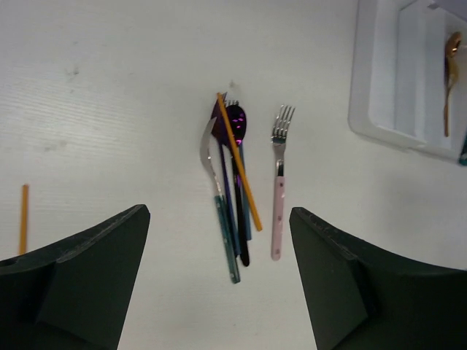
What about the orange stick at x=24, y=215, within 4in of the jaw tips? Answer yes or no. no
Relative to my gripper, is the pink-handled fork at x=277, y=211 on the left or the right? right
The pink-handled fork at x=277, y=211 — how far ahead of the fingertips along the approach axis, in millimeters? 133
